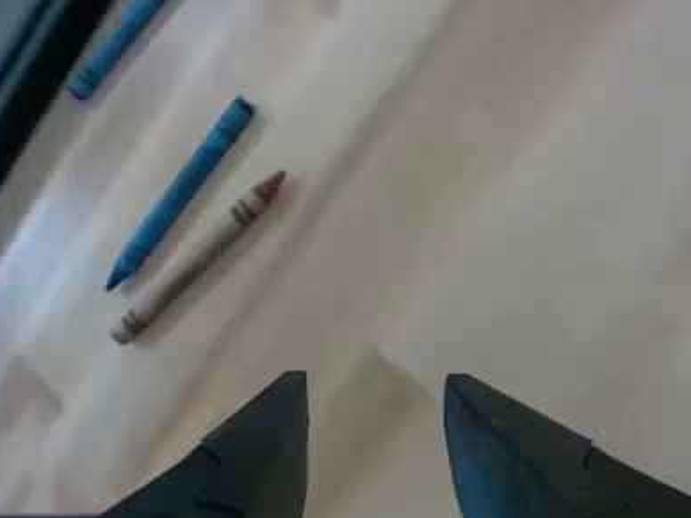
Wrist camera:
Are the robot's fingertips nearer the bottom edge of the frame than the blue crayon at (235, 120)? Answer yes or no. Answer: yes
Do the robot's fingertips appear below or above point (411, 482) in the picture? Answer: above
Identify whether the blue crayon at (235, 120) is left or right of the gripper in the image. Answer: left
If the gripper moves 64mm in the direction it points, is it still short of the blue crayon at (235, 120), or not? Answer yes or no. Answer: yes
